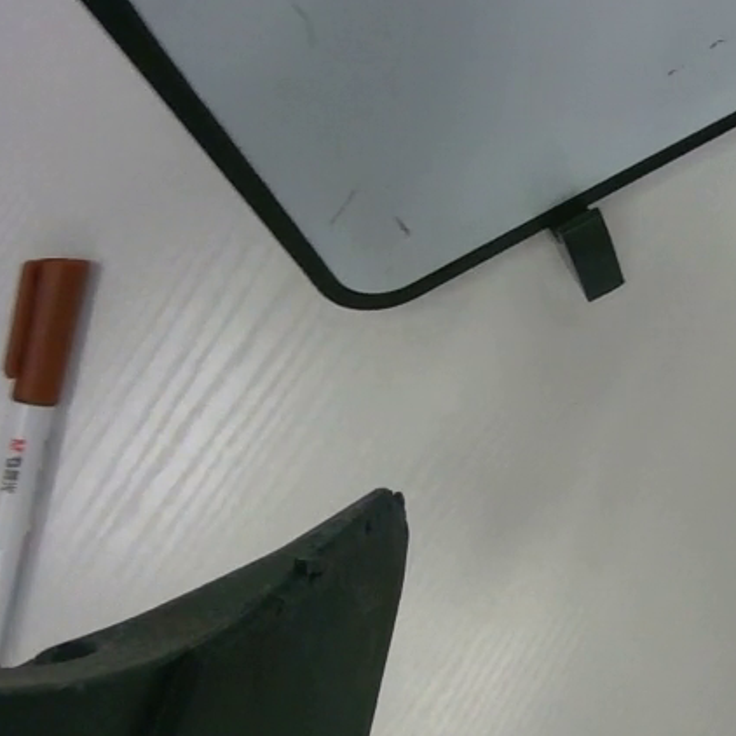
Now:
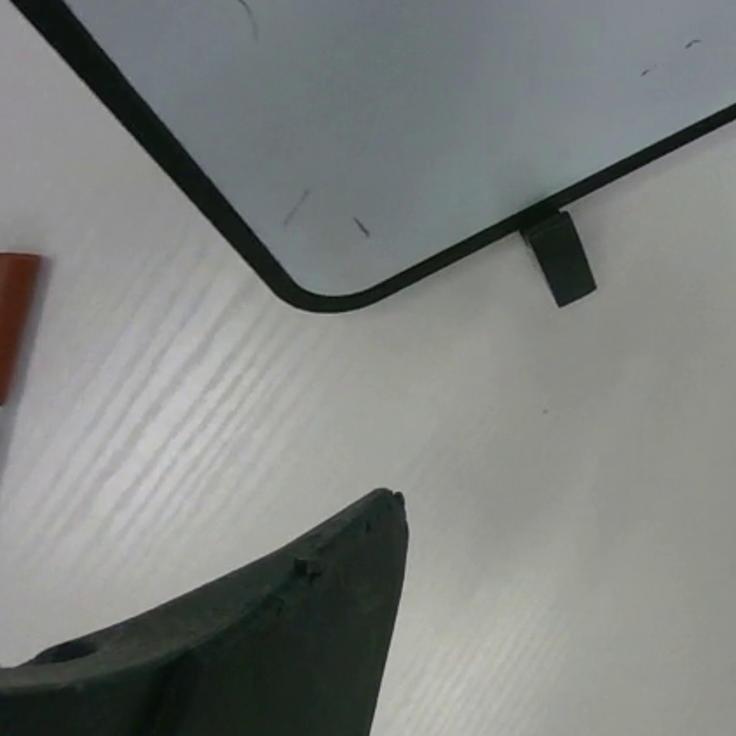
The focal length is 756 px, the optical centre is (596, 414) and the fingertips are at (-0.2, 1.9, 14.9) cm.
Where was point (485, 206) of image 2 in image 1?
[519, 204]
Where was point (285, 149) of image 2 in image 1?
[334, 150]
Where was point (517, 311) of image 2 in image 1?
[546, 306]
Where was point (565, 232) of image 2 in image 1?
[595, 227]
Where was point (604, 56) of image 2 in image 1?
[633, 57]
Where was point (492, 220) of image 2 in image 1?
[525, 218]
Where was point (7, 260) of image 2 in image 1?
[60, 265]
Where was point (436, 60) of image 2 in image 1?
[478, 62]
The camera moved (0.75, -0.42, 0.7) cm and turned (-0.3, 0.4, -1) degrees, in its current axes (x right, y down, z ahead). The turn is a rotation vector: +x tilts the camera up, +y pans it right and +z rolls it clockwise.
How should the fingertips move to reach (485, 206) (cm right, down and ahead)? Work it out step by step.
Same point in image 1: (519, 204)
Lens distortion: small
Without the rotation = (519, 204) rotated by (0.3, -0.4, 1) degrees = (517, 198)
Parallax in x = 517 - 485 = 32 px
Pixels from centre = 517 - 596 = -79 px
Depth = (focal length * move right - pixels from centre * move ahead) / parallax = (756 * 0.75 - (-79) * 0.7) / 32 = (567 - (-55.3)) / 32 = 622.3 / 32 = 19.4 cm
Right of the camera = (x - centre x) * depth / focal length = (485 - 596) * 19.4 / 756 = -2.8 cm
Down from the camera = (y - centre y) * depth / focal length = (206 - 414) * 19.4 / 756 = -5.3 cm
From the fingertips = (right, down, depth) - fingertips = (-2.8, -5.3, 19.4) - (-0.2, 1.9, 14.9) = (-2.6, -7.2, 4.5) cm
Would closing now pinch that exact spot? no
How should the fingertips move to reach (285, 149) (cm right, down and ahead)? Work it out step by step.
Same point in image 1: (334, 150)
Lens distortion: small
Without the rotation = (334, 150) rotated by (0.3, -0.4, 1) degrees = (332, 140)
Parallax in x = 332 - 285 = 47 px
Pixels from centre = 332 - 596 = -264 px
Depth = (focal length * move right - pixels from centre * move ahead) / parallax = (756 * 0.75 - (-264) * 0.7) / 47 = (567 - (-184.8)) / 47 = 751.8 / 47 = 16.0 cm
Right of the camera = (x - centre x) * depth / focal length = (285 - 596) * 16.0 / 756 = -6.6 cm
Down from the camera = (y - centre y) * depth / focal length = (149 - 414) * 16.0 / 756 = -5.6 cm
From the fingertips = (right, down, depth) - fingertips = (-6.6, -5.6, 16.0) - (-0.2, 1.9, 14.9) = (-6.4, -7.5, 1.1) cm
Would closing now pinch that exact spot? no
